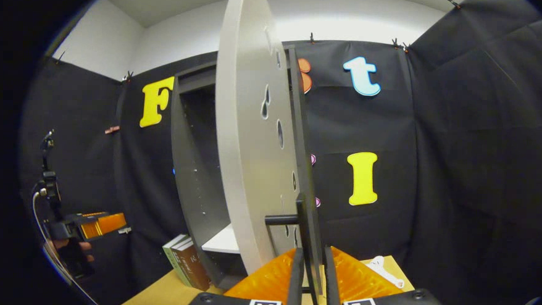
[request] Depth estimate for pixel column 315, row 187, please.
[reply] Pixel column 315, row 187 is at a depth of 0.981 m.
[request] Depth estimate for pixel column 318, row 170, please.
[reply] Pixel column 318, row 170 is at a depth of 0.979 m.
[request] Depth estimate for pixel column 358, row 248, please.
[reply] Pixel column 358, row 248 is at a depth of 0.961 m.
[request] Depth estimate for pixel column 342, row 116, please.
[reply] Pixel column 342, row 116 is at a depth of 0.970 m.
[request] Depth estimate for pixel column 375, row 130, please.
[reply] Pixel column 375, row 130 is at a depth of 0.954 m.
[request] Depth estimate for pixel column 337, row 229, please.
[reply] Pixel column 337, row 229 is at a depth of 0.973 m.
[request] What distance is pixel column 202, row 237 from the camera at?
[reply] Seen from the camera, pixel column 202, row 237 lies at a depth of 0.585 m.
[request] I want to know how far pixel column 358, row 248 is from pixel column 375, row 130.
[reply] The segment joining pixel column 358, row 248 and pixel column 375, row 130 has a length of 0.795 m.
